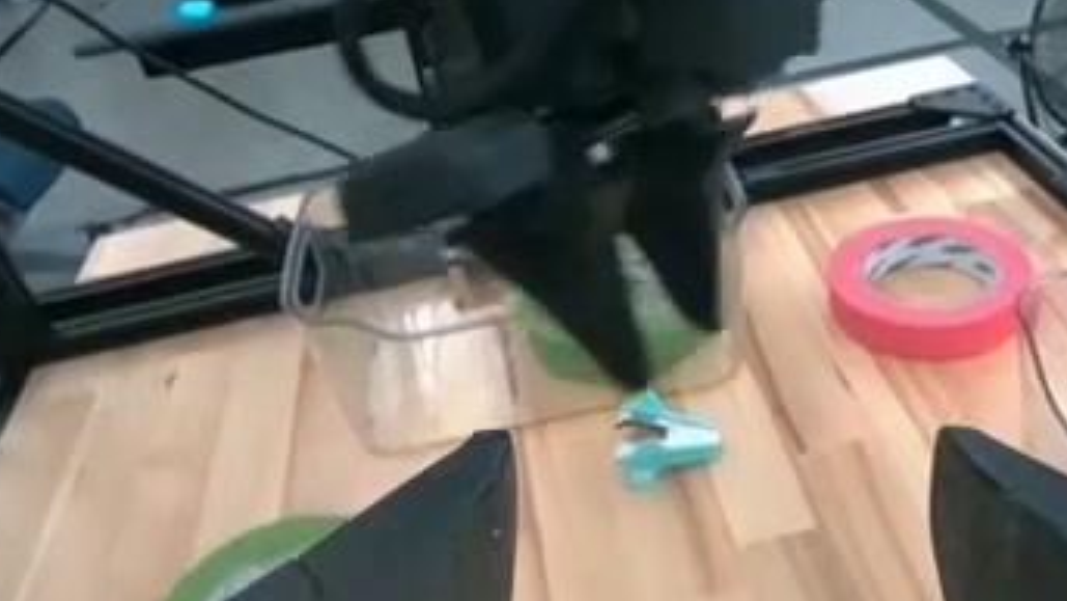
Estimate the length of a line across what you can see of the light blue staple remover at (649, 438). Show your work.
True span ≈ 5.0 cm
Opposite edges: (616, 452), (700, 418)
Apparent span = √((700 − 616)² + (452 − 418)²) = 91 px
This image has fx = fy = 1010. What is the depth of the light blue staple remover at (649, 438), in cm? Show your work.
Distance = focal length × true span / apparent span = 1010 × 5.0 / 91 = 55.5 cm
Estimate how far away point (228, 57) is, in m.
1.145
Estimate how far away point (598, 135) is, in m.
0.303
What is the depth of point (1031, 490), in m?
0.087
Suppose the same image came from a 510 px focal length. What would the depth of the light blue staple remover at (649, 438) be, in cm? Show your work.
Distance = focal length × true span / apparent span = 510 × 5.0 / 91 = 28.0 cm
